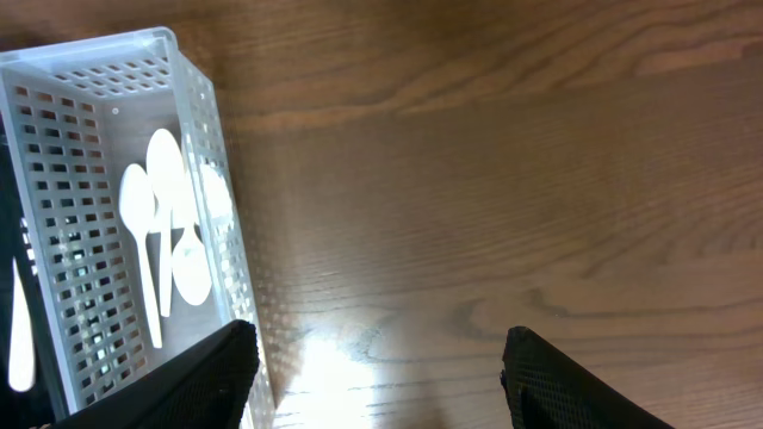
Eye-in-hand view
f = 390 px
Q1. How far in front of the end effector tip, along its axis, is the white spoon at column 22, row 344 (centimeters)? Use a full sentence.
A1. For the fingertips to be even with the white spoon at column 22, row 344, the arm must advance 18.5cm.

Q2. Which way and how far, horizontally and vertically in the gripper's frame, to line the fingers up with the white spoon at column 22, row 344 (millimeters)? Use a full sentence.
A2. To line the gripper up with the white spoon at column 22, row 344 in its own frame, it should move 315mm to the left and 175mm down.

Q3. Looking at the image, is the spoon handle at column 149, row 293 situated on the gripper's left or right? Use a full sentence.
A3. The side of the gripper that the spoon handle at column 149, row 293 is on is the left.

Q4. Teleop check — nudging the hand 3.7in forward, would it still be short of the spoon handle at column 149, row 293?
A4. yes

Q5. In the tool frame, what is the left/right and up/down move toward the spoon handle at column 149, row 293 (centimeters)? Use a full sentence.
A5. In the end effector's frame, pointing the fingers straight at the spoon handle at column 149, row 293 calls for a shift of 20.9cm to the left and 14.1cm down.

